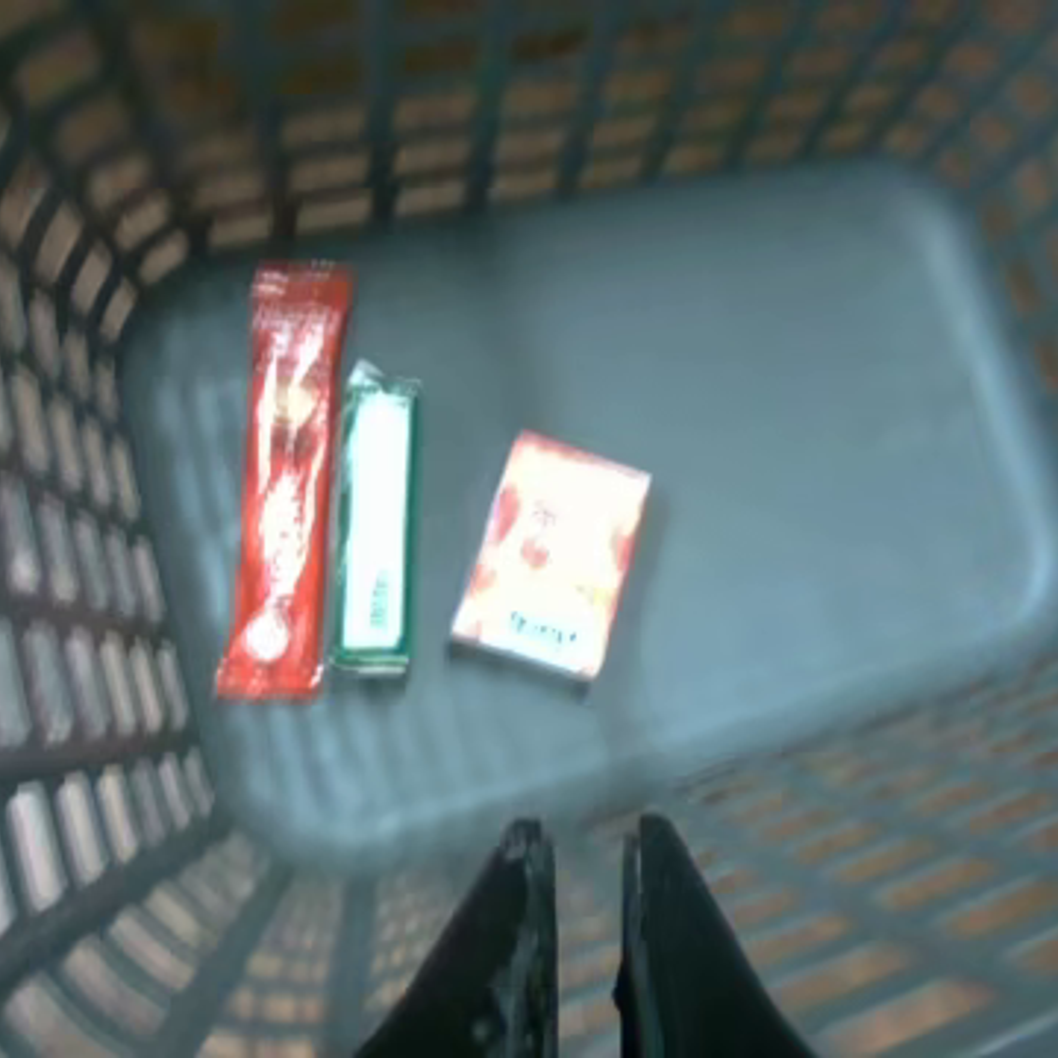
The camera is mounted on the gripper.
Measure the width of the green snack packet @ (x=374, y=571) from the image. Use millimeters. 24 millimeters
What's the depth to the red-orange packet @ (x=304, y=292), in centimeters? 32.4 centimeters
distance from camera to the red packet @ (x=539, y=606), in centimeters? 31.4 centimeters
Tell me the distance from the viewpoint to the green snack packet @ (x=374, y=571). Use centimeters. 31.2 centimeters
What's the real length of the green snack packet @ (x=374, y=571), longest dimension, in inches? 4.0 inches
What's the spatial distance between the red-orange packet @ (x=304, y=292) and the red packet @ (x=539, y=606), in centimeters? 13.4 centimeters
